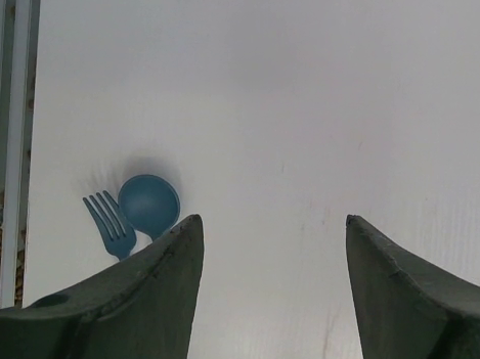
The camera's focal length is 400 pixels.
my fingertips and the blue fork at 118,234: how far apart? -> 0.175 meters
